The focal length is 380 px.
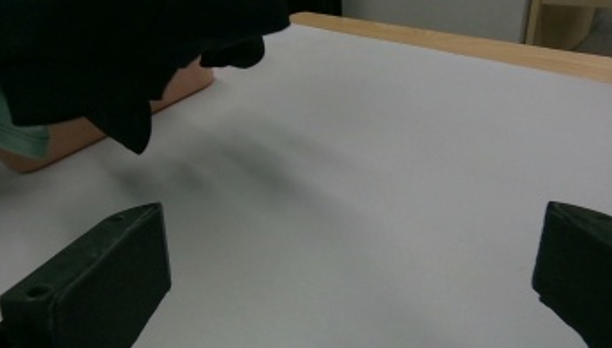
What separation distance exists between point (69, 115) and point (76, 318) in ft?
0.597

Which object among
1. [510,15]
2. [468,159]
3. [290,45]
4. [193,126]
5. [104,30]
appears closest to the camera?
[104,30]

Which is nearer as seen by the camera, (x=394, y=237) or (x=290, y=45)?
(x=394, y=237)

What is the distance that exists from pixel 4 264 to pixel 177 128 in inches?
7.50

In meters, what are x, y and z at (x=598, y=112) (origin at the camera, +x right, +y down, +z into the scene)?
(0.228, -0.048, 0.291)

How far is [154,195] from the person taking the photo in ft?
1.056

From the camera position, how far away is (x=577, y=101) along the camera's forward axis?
0.307 meters

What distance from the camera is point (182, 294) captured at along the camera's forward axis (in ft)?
0.765

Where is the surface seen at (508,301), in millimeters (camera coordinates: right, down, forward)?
(102, 64, 187)

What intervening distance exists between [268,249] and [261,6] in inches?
5.65

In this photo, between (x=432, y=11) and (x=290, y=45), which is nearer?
(x=290, y=45)

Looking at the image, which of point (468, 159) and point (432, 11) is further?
point (432, 11)

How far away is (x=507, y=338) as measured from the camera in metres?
0.173

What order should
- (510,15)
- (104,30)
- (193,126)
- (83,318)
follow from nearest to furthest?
1. (83,318)
2. (104,30)
3. (193,126)
4. (510,15)

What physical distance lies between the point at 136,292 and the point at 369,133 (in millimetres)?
273

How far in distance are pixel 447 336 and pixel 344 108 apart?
0.795ft

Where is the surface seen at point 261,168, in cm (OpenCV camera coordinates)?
(-3.6, -0.4, 32.1)

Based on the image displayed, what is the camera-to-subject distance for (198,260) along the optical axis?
0.830ft

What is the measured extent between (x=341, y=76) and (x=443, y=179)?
0.208 m

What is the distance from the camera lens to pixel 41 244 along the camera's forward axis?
0.982 ft

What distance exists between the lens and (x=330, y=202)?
0.891 ft

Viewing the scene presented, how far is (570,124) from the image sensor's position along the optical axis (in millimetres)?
285

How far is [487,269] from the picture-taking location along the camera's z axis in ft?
0.667
